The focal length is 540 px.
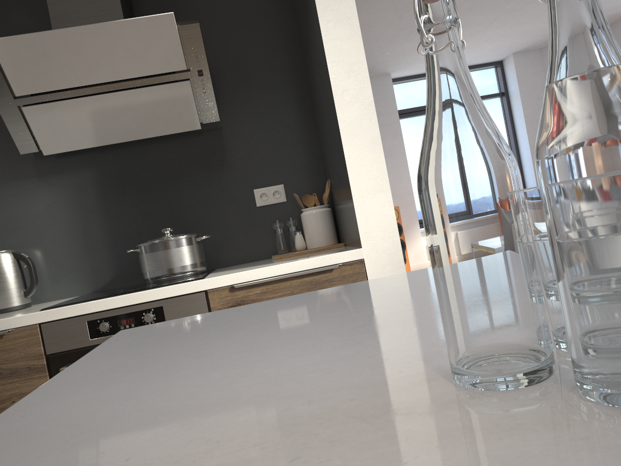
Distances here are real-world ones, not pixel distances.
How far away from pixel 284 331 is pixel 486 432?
40cm

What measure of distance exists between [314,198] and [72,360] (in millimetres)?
1264

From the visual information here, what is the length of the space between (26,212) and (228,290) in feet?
3.84

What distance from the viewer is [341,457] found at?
0.28 metres

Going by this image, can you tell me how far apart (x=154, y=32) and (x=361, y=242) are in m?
1.20

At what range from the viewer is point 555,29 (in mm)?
284

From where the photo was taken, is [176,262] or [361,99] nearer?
[361,99]

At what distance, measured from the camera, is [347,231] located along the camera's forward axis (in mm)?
2282

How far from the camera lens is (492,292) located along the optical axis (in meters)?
0.32

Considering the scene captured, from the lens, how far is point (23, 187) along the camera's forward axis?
2489 mm

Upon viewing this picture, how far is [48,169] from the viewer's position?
8.20 ft

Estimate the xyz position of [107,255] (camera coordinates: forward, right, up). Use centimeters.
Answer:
(252, -95, -11)

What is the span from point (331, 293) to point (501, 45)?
7.83 meters

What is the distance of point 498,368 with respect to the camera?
322mm

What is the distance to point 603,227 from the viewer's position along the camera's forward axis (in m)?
0.26

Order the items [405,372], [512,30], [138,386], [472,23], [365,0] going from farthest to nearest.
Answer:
1. [512,30]
2. [472,23]
3. [365,0]
4. [138,386]
5. [405,372]

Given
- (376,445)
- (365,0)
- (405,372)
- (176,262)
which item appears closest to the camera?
(376,445)

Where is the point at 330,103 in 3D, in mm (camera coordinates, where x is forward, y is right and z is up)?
(2106, 80, 507)

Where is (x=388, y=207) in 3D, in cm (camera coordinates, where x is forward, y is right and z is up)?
(204, 30, 10)

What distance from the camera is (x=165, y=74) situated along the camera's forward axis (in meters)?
2.32

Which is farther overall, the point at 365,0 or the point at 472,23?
the point at 472,23

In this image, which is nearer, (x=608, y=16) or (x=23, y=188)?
(x=23, y=188)

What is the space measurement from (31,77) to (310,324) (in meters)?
2.06
